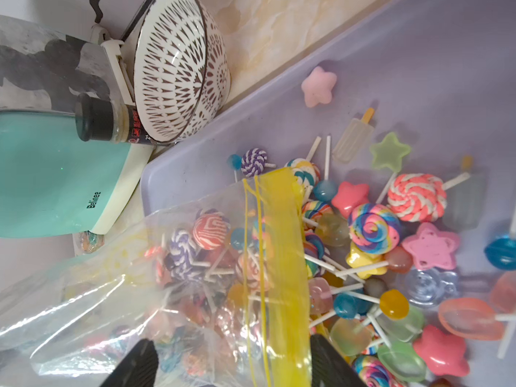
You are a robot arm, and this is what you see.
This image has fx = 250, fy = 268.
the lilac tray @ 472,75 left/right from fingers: right: 12.3 centimeters
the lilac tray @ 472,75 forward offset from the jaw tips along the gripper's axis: 8.1 centimeters
